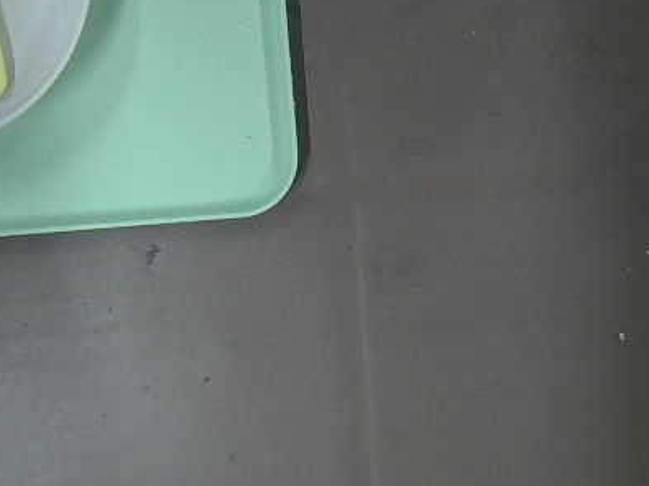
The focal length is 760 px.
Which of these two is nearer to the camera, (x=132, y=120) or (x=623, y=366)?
(x=132, y=120)

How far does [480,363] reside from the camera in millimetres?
462

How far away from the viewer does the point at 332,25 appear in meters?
0.433

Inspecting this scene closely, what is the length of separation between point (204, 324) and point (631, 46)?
29.3 centimetres

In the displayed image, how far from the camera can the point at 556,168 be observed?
0.448 meters

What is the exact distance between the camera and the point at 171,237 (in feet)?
1.465

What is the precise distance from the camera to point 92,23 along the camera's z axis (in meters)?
0.429

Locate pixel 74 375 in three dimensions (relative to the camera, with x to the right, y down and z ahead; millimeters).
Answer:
(-151, 80, 455)

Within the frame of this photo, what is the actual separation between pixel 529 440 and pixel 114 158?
0.303m

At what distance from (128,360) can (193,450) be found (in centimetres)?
6.9

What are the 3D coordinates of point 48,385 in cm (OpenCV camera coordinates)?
(-16.7, 8.6, 45.5)

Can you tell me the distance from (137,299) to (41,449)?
112mm

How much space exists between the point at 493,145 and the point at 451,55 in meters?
0.057

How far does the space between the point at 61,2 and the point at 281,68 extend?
0.126 m

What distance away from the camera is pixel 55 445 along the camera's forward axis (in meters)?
0.461

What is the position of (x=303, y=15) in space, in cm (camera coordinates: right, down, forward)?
(-1.2, -12.7, 43.2)

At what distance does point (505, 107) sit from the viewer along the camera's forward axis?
0.442 m

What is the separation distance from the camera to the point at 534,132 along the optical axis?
444 mm

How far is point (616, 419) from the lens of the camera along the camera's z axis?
18.47 inches
